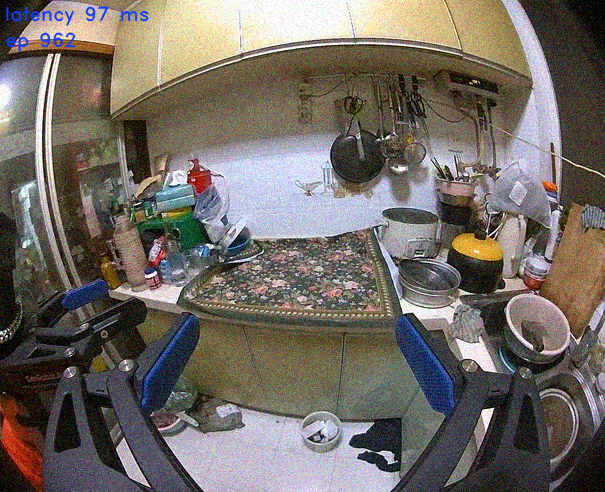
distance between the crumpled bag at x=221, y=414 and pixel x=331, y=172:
1.328 meters
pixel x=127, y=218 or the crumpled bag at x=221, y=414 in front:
pixel x=127, y=218
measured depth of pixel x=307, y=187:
1.053 meters
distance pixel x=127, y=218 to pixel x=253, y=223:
0.628 meters
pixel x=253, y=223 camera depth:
1.176 meters
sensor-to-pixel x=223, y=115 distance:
0.972 meters
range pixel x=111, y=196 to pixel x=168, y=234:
0.503 meters
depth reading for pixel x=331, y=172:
1.003 meters
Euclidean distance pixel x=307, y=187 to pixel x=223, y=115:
0.562 meters
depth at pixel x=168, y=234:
0.888 meters
